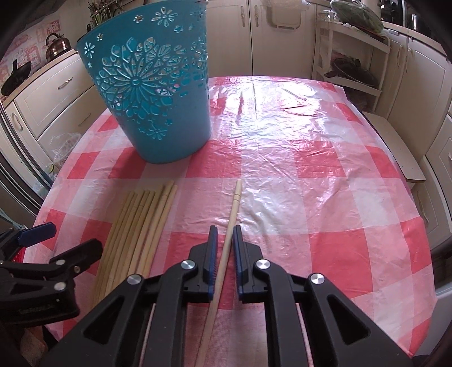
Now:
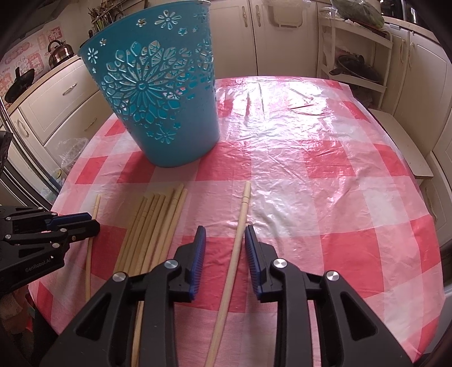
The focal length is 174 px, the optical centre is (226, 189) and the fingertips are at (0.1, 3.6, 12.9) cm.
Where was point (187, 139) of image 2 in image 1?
[179, 136]
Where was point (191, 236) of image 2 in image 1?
[180, 232]
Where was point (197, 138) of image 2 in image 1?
[188, 135]
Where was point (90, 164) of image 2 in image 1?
[83, 159]
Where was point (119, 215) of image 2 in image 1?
[109, 210]
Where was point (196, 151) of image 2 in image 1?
[187, 148]
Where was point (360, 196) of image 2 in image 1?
[349, 197]
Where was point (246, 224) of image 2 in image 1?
[236, 222]
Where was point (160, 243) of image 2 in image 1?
[149, 239]
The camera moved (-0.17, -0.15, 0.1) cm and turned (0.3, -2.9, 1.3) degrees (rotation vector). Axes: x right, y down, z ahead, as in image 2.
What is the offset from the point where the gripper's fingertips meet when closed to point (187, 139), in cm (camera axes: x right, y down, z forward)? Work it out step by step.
In image 1: (179, 136)
Lens distortion: small
Corrected for the turn = (179, 136) rotated by (-0.3, 2.9, -1.3) degrees = (187, 139)
Shift in x = 187 − 187 = 0 px, too small to triangulate
Depth by eye ≈ 16.3 cm
Right of the camera ≈ -3.8 cm
Down from the camera ≈ -4.8 cm
From the fingertips = (right, down, depth) − fingertips = (-3.8, -4.8, 16.3) − (0.1, 3.6, 12.9) = (-3.9, -8.4, 3.4) cm
Between the fingers? no
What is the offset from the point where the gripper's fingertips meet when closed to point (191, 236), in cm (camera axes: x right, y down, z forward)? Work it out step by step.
In image 1: (180, 232)
Lens distortion: small
Corrected for the turn = (180, 232) rotated by (-0.3, 2.9, -1.3) degrees = (190, 233)
Shift in y = 233 − 236 = -3 px, too small to triangulate
Depth by eye ≈ 13.7 cm
Right of the camera ≈ -2.8 cm
Down from the camera ≈ 3.9 cm
From the fingertips = (right, down, depth) − fingertips = (-2.8, 3.9, 13.7) − (0.1, 3.6, 12.9) = (-2.9, 0.3, 0.8) cm
Between the fingers? maybe
